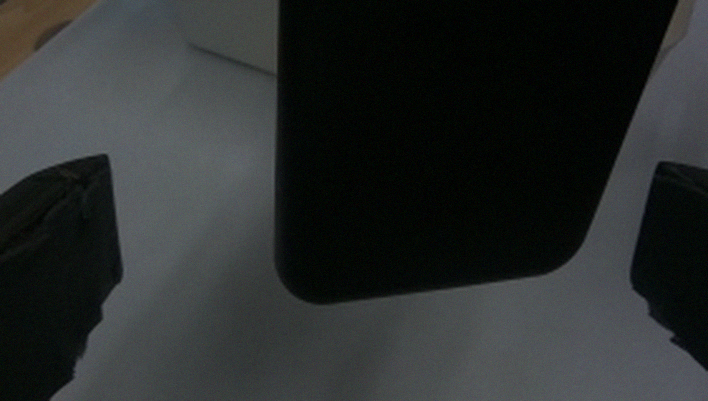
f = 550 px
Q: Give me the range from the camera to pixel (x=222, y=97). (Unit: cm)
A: Pixel (x=222, y=97) sits about 32.9 centimetres away.
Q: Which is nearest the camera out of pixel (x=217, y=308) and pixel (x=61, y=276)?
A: Pixel (x=61, y=276).
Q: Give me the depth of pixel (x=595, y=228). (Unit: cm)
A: About 28.0 centimetres from the camera.
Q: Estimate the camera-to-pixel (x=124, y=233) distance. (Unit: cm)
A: 27.7 centimetres or so.
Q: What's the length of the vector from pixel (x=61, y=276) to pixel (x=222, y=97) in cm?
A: I get 27.0 centimetres.
